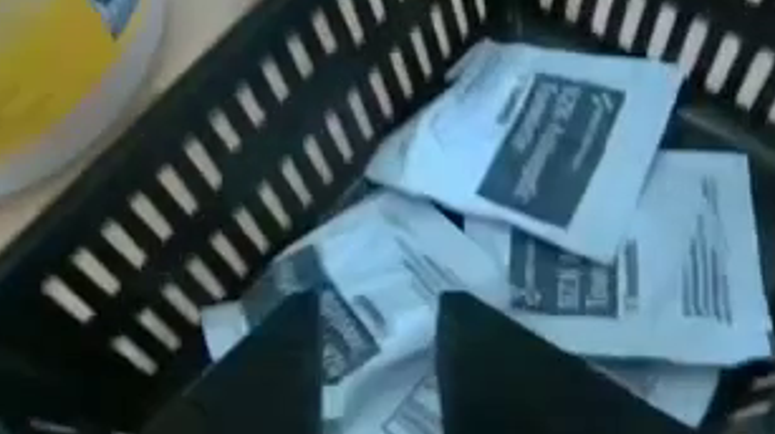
**Do you know how wide the white antiseptic towelette packet @ 531,147 is? Reply in plain English.**
4.7 cm or so.

**please estimate depth for the white antiseptic towelette packet @ 531,147
Reply in plain English.**
Roughly 17.3 cm from the viewpoint.

